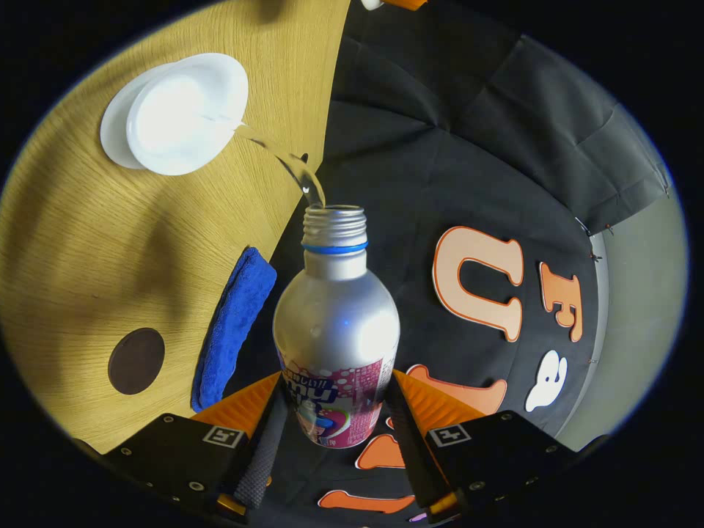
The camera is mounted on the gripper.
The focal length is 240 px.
1. Give me the depth of the spot at <458, 320>.
[A] 4.9 in [B] 15.2 in [C] 10.4 in [D] 7.1 in
[B] 15.2 in
2. Which is closer: the spot at <336, 105>, the spot at <320, 242>?
[A] the spot at <320, 242> [B] the spot at <336, 105>
[A] the spot at <320, 242>
3. Tell me how far into the scene the spot at <424, 212> sits, measured from the camera.
[A] 19.7 in [B] 29.2 in
[A] 19.7 in
4. Need to know how much deeper the spot at <202, 257> is than the spot at <375, 351>.
[A] 5.7 in [B] 2.9 in
[A] 5.7 in
5. How far away does the spot at <408, 241> sit from the point where this was shot?
[A] 30.8 in [B] 18.1 in [C] 10.6 in
[B] 18.1 in
